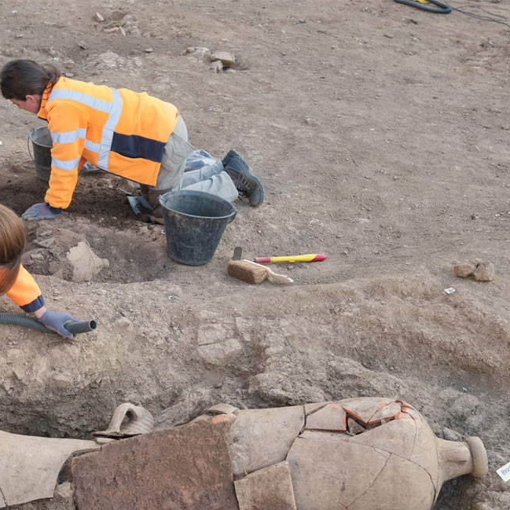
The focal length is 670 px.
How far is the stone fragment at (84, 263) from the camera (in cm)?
451.2
